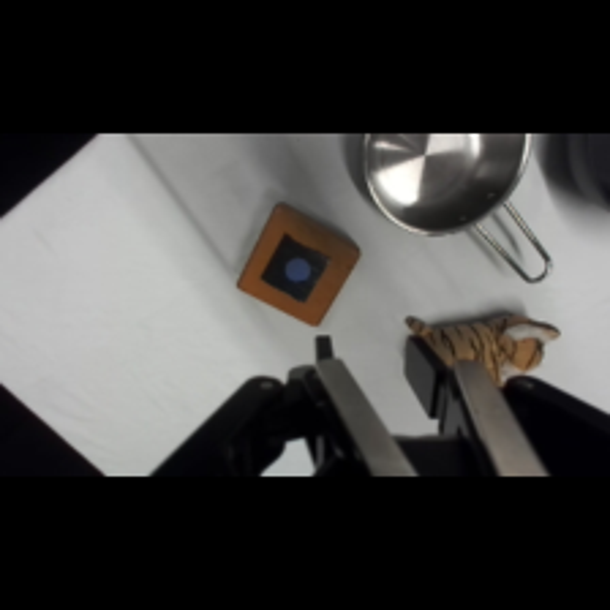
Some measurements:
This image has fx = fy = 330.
Q: Give the depth of point 491,279 relative to the camera. Report lengths in inches. No need to be exact.
A: 14 inches
Q: Depth to point 246,249, please. Report lengths in inches. No need to be exact.
A: 13 inches
Q: Taking 20 inches as the threshold, is the white worktop @ 123,287 beyond it from the camera?
A: no
